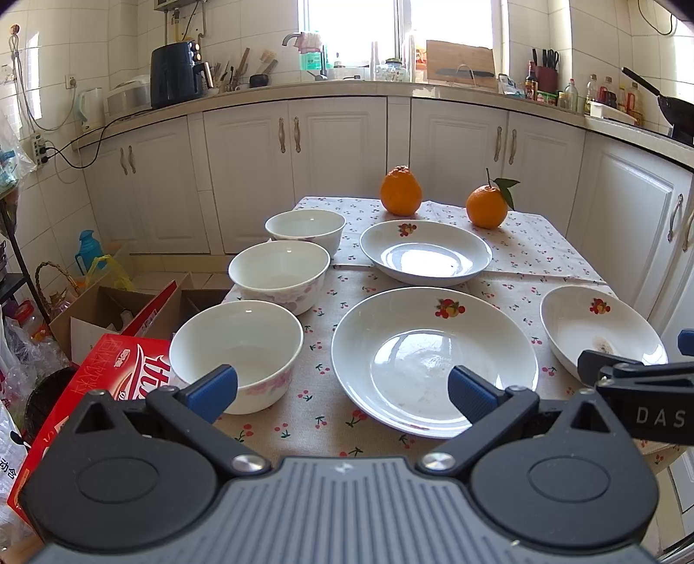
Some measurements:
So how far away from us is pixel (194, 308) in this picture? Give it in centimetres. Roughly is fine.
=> 85 centimetres.
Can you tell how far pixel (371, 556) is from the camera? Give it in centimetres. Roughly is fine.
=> 3 centimetres.
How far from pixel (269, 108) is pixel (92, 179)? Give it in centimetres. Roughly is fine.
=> 110 centimetres.
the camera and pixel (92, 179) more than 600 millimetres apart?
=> Yes.
